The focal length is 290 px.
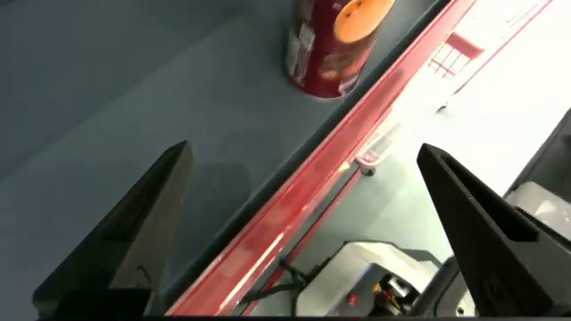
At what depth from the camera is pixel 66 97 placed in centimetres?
22.3

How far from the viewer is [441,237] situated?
1184 millimetres

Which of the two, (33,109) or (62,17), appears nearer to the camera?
(33,109)

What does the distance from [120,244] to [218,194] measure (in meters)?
0.126

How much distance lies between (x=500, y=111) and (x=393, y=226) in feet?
3.053

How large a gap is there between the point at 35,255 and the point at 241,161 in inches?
5.40

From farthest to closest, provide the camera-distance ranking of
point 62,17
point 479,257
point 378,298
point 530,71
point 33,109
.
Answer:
point 530,71 → point 378,298 → point 62,17 → point 33,109 → point 479,257

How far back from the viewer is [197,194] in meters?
0.199

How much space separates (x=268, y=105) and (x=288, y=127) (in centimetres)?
2.5

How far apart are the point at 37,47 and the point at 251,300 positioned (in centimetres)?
87.1

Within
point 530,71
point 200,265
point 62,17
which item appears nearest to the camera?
point 200,265

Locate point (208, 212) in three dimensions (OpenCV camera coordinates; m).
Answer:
(-0.050, 0.031, 0.194)

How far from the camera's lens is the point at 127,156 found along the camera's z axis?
20.7 cm

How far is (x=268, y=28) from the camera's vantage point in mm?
267

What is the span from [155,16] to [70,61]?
3.21 inches

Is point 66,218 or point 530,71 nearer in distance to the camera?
point 66,218

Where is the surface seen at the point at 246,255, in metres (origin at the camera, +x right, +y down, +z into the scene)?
(-0.025, 0.060, 0.195)

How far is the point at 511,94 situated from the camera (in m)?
1.558

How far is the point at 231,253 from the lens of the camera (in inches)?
7.39

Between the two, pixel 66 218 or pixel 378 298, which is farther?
pixel 378 298

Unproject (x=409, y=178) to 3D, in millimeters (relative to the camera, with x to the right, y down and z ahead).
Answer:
(543, 53, 1261)

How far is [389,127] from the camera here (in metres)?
1.306

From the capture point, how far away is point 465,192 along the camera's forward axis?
95 mm
